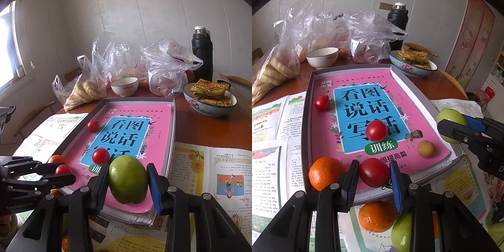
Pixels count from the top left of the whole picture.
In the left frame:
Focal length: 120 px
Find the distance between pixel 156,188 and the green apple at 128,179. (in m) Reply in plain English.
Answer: A string stretched from pixel 156,188 to the green apple at 128,179 would measure 0.026m.
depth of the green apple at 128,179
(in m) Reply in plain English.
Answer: The green apple at 128,179 appears at a camera distance of 0.092m.
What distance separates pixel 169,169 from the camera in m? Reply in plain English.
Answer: The camera is separated from pixel 169,169 by 0.143m.
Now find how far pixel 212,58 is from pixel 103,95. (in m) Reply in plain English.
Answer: Going straight from pixel 103,95 to pixel 212,58 covers 0.519m.
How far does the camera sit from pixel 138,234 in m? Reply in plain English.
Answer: The range from the camera to pixel 138,234 is 0.109m.
